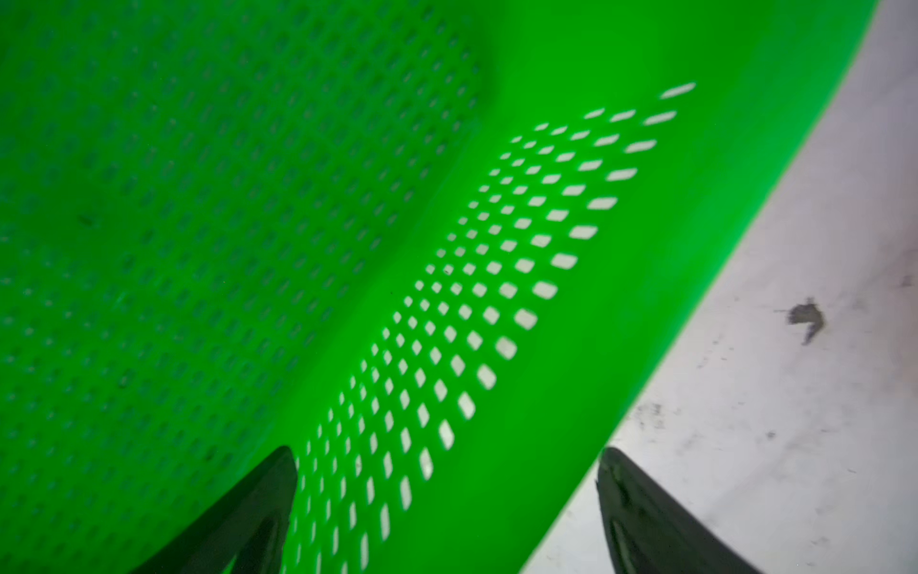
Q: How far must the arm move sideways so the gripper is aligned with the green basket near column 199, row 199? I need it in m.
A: About 0.09 meters to the left.
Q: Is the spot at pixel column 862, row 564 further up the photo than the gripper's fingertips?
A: No.
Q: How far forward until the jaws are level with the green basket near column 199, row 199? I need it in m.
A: 0.06 meters.
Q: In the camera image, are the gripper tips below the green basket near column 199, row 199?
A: Yes.
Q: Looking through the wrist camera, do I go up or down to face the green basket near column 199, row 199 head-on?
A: Go up.
